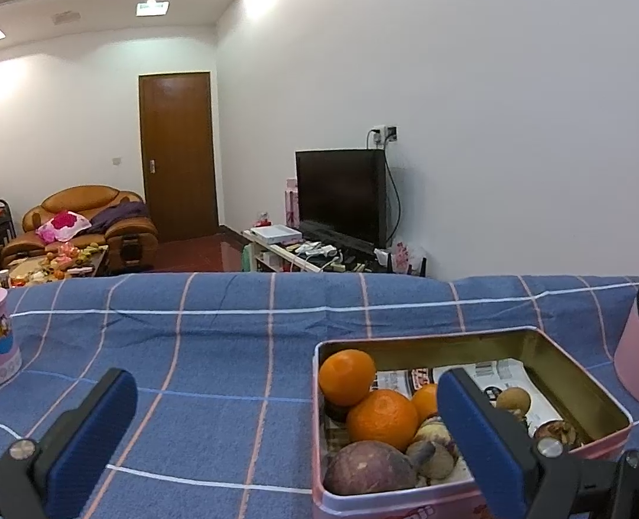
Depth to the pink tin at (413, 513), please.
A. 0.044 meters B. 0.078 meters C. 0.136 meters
C
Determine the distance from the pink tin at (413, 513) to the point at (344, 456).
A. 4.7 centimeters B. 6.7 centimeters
A
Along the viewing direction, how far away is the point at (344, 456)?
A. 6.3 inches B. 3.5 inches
A
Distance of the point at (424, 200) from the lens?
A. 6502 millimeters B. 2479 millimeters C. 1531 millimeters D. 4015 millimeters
C
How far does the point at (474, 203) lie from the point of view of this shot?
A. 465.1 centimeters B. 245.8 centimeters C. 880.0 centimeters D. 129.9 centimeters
D
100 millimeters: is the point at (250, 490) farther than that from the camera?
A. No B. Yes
B
